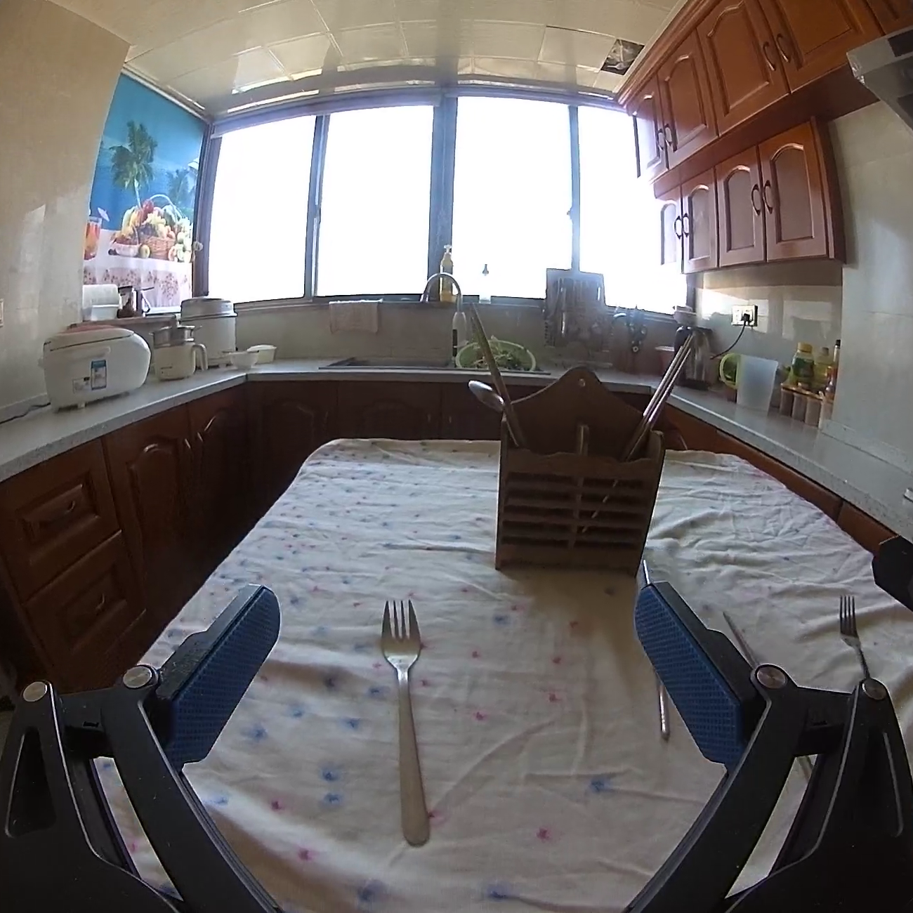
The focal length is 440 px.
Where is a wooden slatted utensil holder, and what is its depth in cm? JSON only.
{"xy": [580, 510], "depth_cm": 36.9}
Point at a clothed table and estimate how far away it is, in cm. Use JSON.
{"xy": [347, 534], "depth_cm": 44.3}
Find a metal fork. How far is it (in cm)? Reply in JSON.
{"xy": [404, 703], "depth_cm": 23.4}
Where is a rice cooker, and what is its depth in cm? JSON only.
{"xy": [96, 366], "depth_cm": 85.2}
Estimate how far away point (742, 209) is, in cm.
101.9
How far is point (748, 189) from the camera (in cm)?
95.2
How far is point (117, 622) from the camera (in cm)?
75.0
